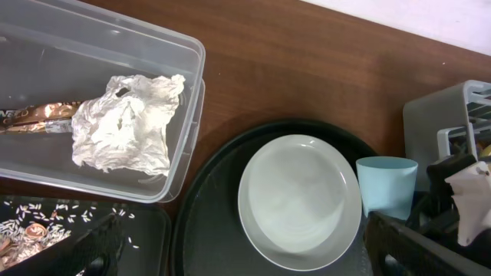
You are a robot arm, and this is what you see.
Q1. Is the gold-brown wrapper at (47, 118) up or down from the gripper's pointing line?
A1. Down.

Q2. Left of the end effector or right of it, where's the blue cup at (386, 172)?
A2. Right.

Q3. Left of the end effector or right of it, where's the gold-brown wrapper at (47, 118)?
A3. Left.

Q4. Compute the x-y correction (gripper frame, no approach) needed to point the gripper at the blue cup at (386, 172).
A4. 7.2 in to the right; 4.3 in down.

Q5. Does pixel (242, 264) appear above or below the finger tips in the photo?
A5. Below.

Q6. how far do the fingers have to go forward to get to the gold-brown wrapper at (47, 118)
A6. 8.1 in.

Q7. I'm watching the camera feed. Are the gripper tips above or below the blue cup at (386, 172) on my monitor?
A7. Below.

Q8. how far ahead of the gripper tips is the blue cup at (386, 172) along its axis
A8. 7.9 in.

